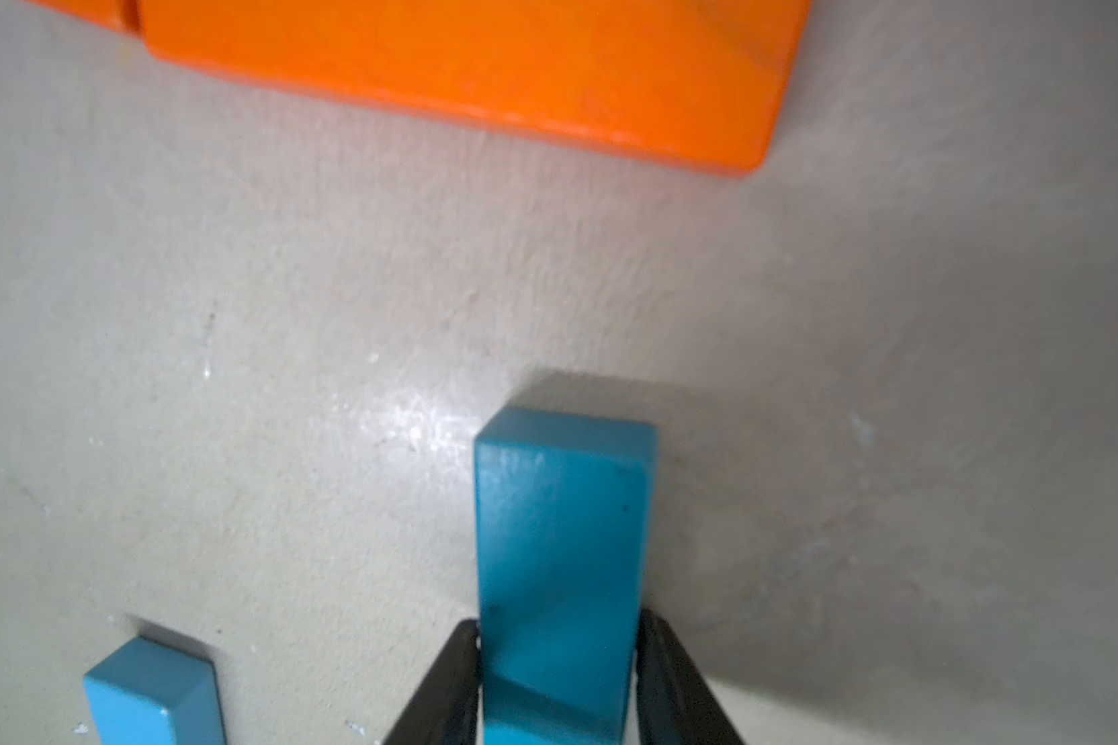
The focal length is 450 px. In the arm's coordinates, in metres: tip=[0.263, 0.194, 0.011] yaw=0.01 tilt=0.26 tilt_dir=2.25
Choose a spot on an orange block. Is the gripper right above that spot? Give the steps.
Orange block: at (658, 79)
Going straight down, the gripper lands at: (562, 659)
Gap right in the picture ≈ 0.014 m
Gap up in the picture ≈ 0.095 m
Picture right, in the arm's axes = (cos(yaw), sin(yaw)) = (cos(0.01), sin(0.01)) = (1.000, 0.010)
Picture up, in the arm's axes = (-sin(yaw), cos(yaw)) = (-0.010, 1.000)
Move = gap right * picture right + gap up * picture up = 0.014 * (1.000, 0.010) + 0.095 * (-0.010, 1.000) = (0.013, 0.095) m
Target = tip + move = (0.263, 0.194) + (0.013, 0.095) = (0.276, 0.289) m
Distance to move = sqrt(0.013^2 + 0.095^2) = 0.096 m
Lined up (within 0.02 m)? 0.096 >= 0.02, so no
